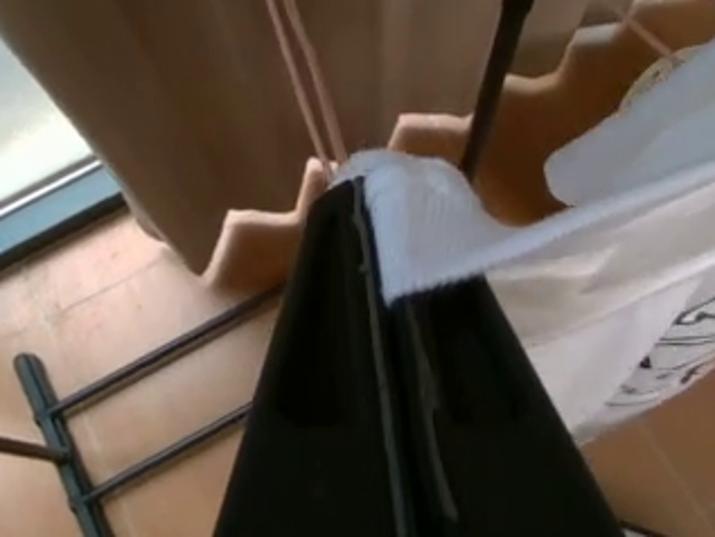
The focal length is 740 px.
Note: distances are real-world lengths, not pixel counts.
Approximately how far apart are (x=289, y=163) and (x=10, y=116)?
18.44 inches

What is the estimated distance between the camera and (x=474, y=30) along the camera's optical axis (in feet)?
3.787

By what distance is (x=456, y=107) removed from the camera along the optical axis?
1374 millimetres

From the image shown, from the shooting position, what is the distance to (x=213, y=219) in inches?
51.33

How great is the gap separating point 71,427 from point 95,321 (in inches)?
7.67

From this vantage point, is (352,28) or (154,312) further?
(154,312)

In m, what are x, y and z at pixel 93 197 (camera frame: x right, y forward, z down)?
(-0.504, 1.376, -0.137)

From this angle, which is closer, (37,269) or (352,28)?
(352,28)

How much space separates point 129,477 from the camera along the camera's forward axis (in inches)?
49.66

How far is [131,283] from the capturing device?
138.5 cm

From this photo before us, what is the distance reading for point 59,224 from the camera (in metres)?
1.366

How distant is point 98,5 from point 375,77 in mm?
487

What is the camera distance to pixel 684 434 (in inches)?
51.01

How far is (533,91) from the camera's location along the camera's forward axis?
1479mm

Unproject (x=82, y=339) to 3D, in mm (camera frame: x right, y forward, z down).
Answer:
(-512, 1349, 130)

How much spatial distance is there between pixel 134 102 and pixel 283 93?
23.6 centimetres

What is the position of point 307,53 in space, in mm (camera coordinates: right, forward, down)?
(-67, 949, -281)

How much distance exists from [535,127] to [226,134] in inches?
25.89

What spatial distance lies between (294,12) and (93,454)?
84.8 cm

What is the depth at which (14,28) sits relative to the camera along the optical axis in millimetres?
657
